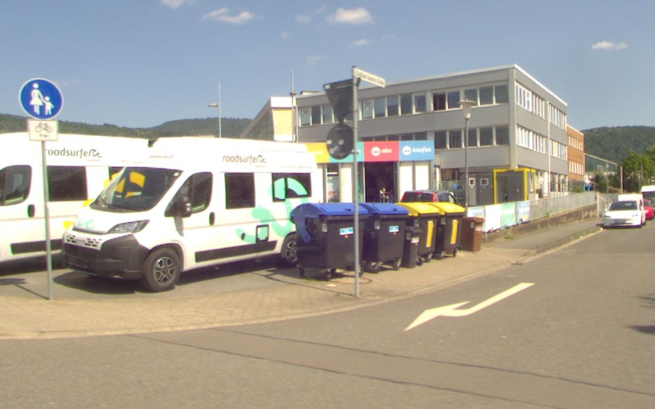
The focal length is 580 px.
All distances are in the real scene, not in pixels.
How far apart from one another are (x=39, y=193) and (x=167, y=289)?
330cm

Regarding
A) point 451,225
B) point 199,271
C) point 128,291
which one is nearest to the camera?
point 128,291

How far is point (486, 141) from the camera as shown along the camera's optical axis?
2158 inches

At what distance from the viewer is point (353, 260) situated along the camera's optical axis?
1142 centimetres

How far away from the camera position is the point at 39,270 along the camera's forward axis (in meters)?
11.5

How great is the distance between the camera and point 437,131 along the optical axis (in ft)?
167

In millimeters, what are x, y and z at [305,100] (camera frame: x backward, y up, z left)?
(-58208, 10104, 2167)

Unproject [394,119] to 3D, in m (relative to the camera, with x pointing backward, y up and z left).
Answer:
(-52.92, 7.49, -6.14)

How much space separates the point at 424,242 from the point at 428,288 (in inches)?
133

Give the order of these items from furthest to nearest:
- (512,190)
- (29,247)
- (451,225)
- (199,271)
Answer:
(512,190) → (451,225) → (199,271) → (29,247)

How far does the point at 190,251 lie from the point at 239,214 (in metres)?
1.30

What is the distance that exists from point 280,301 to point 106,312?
2590 millimetres

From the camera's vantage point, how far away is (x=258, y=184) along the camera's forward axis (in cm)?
1156

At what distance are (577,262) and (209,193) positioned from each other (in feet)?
33.2

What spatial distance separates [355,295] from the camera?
9.75 metres

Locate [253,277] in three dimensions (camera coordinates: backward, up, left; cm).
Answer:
(-1144, -139, 145)

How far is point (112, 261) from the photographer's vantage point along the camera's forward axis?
30.2ft

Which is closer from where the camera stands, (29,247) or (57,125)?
(57,125)

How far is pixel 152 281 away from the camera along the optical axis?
9548 millimetres

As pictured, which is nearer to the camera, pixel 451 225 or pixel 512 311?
pixel 512 311

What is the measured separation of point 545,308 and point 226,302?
4.80 m

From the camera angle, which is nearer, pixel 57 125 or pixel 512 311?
pixel 512 311

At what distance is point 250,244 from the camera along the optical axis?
11411 mm
